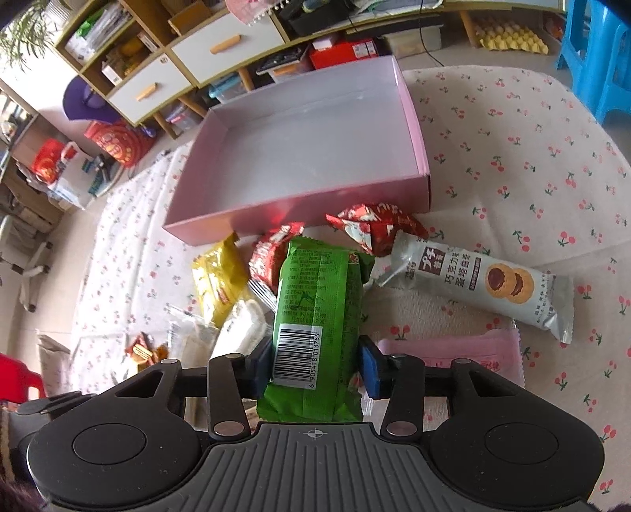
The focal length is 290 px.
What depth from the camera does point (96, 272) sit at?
15.34 inches

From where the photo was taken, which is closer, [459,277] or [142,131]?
[459,277]

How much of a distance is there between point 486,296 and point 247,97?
348 mm

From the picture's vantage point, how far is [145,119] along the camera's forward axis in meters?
0.99

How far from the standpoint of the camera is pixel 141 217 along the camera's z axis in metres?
0.38

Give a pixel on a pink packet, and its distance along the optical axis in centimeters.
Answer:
(446,355), 15.7 centimeters

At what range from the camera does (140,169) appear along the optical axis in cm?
118.6

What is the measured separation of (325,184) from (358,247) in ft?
0.25

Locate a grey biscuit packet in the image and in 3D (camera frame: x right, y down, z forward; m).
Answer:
[477,284], at (0.101, 0.008, 0.164)

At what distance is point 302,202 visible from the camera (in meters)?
0.22

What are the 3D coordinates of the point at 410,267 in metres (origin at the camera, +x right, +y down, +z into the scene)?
(0.062, -0.003, 0.186)

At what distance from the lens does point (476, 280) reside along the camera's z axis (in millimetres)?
165

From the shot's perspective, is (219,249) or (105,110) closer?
(219,249)

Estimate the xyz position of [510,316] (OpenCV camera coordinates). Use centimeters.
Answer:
(12.5, 2.9, 15.9)

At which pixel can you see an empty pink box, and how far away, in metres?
[414, 118], 0.211 metres

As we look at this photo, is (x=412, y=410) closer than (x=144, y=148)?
Yes

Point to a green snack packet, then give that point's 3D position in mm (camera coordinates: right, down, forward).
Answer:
(318, 311), at (1, 17, 126)

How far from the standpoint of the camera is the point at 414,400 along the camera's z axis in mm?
67

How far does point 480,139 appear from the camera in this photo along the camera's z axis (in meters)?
0.23

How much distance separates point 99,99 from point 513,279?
4.891 ft

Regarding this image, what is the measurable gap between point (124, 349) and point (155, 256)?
0.408 feet
